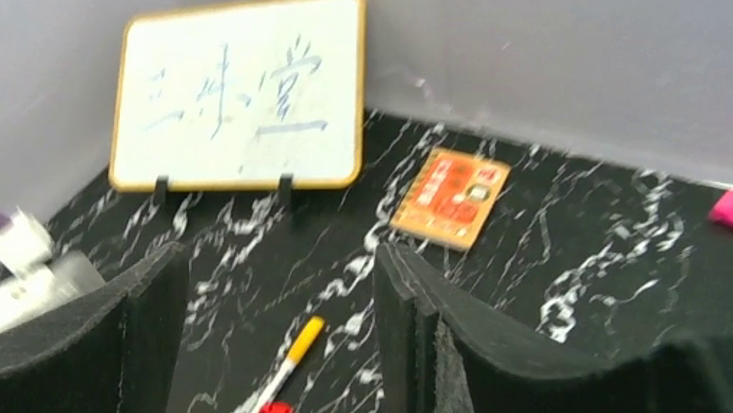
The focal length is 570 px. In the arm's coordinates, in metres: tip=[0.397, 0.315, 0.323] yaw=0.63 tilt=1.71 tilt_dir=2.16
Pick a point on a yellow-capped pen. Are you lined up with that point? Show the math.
Yellow-capped pen: at (305, 340)
Spot straight below the gripper: below the image
Offset right in the image: about -0.073 m
Offset up in the image: about 0.166 m
Image right, in the arm's axes = (cos(yaw), sin(yaw)) = (cos(0.63), sin(0.63)) = (0.808, 0.589)
Image up, in the arm's axes = (-sin(yaw), cos(yaw)) = (-0.589, 0.808)
Move = offset right * image right + offset up * image up = -0.073 * (0.808, 0.589) + 0.166 * (-0.589, 0.808) = (-0.157, 0.091) m
New position = tip + move = (0.397, 0.315) + (-0.157, 0.091) = (0.240, 0.406) m
Distance to move = sqrt((-0.157)^2 + 0.091^2) = 0.181 m
Lined up (within 0.02 m)? 0.181 >= 0.02, so no
